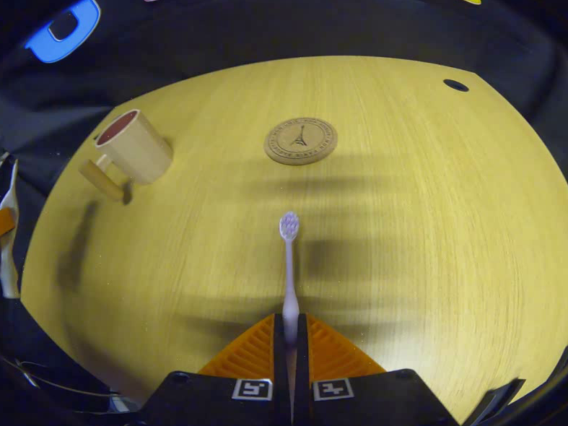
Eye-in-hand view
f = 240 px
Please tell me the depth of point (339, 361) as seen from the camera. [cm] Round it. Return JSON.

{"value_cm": 9}

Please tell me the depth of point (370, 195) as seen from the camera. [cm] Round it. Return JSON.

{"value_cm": 22}

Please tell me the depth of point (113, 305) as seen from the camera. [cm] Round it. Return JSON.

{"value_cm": 22}

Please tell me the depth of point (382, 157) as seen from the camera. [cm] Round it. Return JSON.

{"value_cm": 25}

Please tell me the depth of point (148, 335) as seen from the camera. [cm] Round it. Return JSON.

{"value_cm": 19}

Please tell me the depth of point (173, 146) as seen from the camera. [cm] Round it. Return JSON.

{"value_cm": 34}

